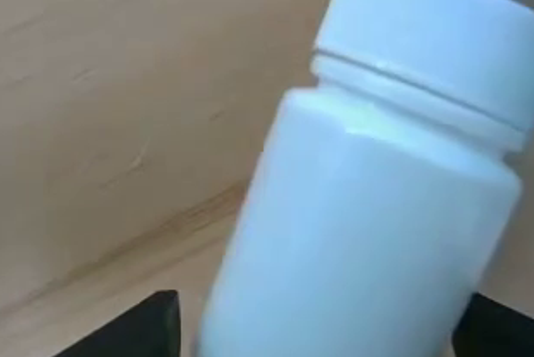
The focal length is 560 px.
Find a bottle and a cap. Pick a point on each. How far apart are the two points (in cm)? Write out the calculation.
Bottle: pixel (384, 194), depth: about 7.2 cm
Cap: pixel (419, 25), depth: about 7.0 cm
Offset in the image plane: about 2.1 cm
Depth offset = 7.2 - 7.0 = 0.2 cm
Total distance = sqrt(offset in the image plane^2 + depth offset^2) = sqrt(2.1^2 + 0.2^2) = 2.1 cm
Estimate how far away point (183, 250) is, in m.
0.117
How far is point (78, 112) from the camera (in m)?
0.108
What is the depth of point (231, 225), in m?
0.115
